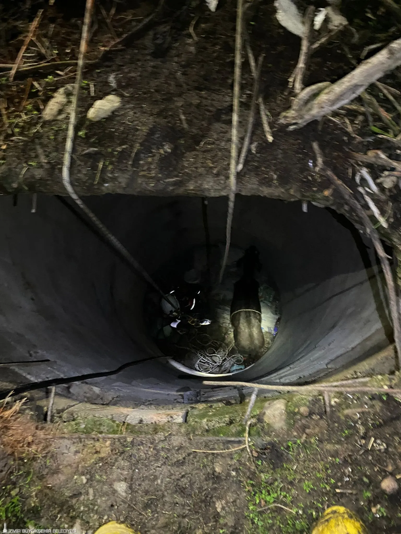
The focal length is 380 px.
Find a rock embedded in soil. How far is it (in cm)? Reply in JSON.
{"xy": [124, 414], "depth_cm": 138.6}
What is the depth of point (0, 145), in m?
1.428
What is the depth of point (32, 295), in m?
1.843
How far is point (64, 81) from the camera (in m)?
1.377
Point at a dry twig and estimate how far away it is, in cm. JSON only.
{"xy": [251, 115], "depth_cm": 141.3}
